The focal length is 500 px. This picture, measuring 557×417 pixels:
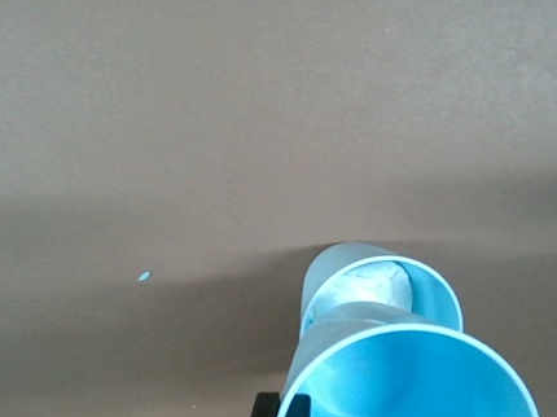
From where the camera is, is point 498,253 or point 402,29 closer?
point 402,29

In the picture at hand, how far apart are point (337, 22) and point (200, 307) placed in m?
0.180

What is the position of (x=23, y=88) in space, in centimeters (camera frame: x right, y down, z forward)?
(-13.3, -6.2, 27.9)

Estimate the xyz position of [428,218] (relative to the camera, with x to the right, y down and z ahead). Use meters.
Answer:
(0.090, 0.006, 0.298)

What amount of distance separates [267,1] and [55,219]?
0.167 metres

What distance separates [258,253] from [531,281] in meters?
0.175

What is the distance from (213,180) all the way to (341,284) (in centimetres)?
9.3

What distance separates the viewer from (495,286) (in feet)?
1.005

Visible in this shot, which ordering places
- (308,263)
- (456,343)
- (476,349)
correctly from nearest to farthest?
(476,349) < (456,343) < (308,263)

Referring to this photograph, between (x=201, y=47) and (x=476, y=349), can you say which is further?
(x=201, y=47)

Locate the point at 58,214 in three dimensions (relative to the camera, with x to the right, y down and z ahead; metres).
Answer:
(-0.122, 0.004, 0.289)

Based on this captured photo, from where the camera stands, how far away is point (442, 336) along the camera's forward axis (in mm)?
180

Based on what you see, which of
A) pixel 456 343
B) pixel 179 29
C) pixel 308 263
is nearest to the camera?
pixel 456 343

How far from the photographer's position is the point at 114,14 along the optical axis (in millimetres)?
276

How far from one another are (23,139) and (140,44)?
0.081 meters

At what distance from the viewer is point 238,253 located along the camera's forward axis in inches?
11.67

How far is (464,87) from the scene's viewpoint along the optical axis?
0.289m

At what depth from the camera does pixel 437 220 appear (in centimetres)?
29.9

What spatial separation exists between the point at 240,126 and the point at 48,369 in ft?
0.604

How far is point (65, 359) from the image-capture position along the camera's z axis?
0.987ft

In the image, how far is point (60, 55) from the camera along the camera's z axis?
0.278 meters

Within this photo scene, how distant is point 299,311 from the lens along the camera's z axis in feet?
0.993

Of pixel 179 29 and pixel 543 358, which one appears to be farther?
pixel 543 358
